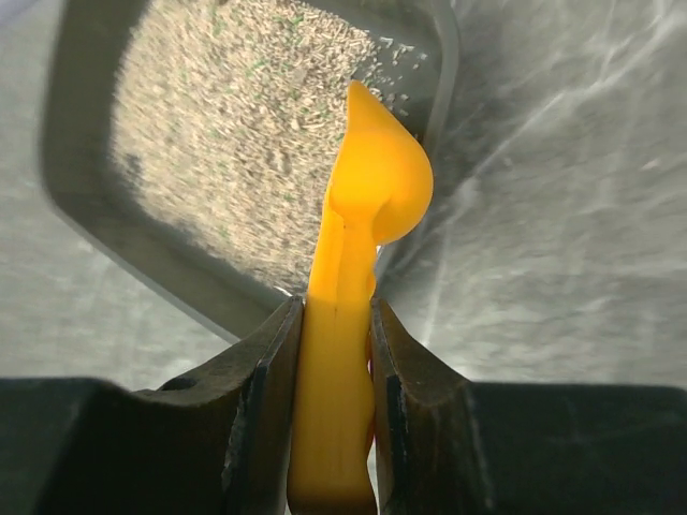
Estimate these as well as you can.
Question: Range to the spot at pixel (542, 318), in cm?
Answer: 26.3cm.

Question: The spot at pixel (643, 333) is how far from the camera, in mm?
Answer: 240mm.

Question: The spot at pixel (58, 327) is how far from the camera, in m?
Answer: 0.491m.

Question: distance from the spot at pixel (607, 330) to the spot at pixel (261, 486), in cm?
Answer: 23.9cm.

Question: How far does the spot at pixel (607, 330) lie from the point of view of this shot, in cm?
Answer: 24.8cm.

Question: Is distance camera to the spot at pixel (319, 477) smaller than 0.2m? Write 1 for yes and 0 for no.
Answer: 1

